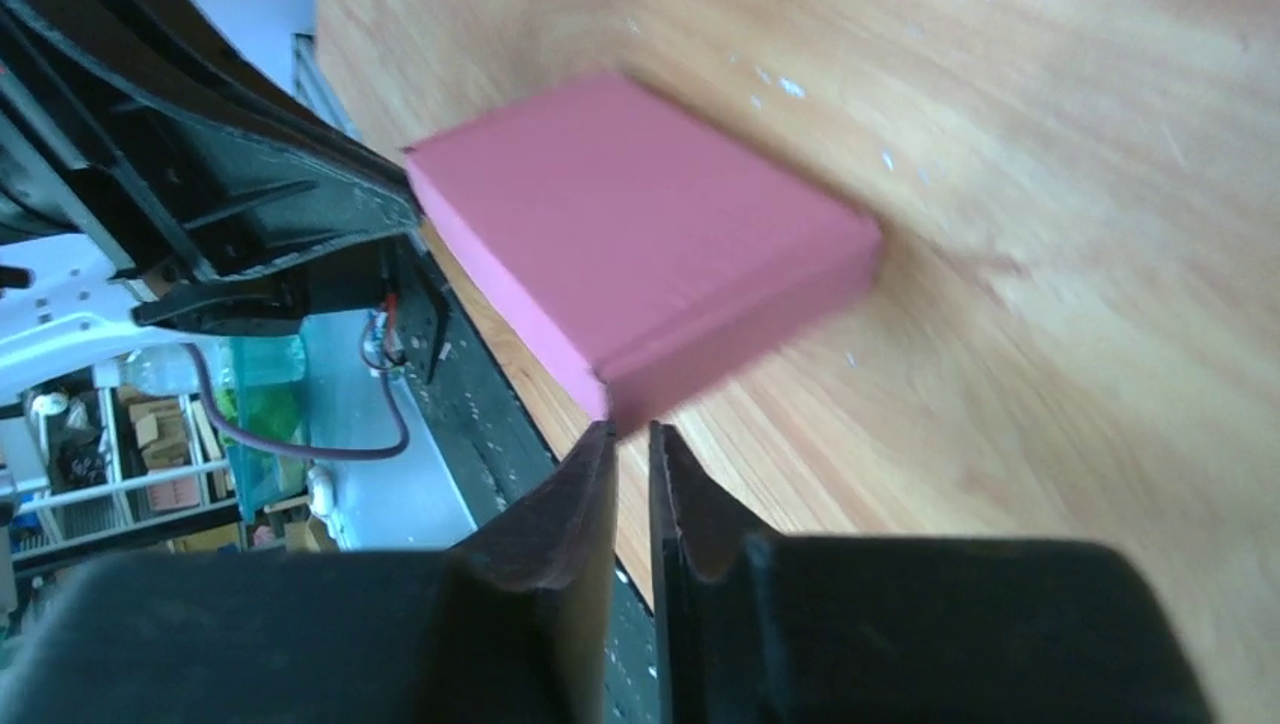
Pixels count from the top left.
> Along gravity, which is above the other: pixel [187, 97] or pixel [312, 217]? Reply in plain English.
It's pixel [187, 97].
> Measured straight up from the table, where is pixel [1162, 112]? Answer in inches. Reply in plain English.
It's 0.0 inches up.
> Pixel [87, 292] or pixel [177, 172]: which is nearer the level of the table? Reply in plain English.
It's pixel [177, 172].
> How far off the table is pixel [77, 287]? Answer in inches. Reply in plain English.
It's 7.4 inches up.
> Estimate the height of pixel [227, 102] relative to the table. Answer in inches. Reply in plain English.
Its height is 4.9 inches.
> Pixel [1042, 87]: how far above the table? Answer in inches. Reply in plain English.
It's 0.0 inches up.
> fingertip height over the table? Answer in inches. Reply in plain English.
The drop is 2.9 inches.
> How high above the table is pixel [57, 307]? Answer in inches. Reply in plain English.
It's 7.8 inches up.
